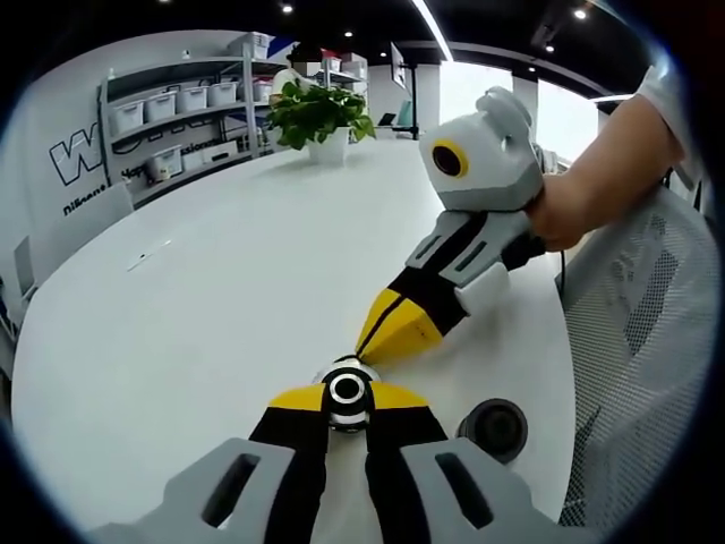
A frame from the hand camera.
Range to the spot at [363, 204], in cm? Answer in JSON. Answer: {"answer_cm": 39.8}
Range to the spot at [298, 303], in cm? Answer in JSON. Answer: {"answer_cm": 20.7}
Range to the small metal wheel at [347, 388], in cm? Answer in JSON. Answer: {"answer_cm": 12.4}
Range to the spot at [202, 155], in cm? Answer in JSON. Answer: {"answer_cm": 178.0}
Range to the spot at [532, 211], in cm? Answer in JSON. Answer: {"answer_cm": 12.5}
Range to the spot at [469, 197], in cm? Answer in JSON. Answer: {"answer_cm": 13.7}
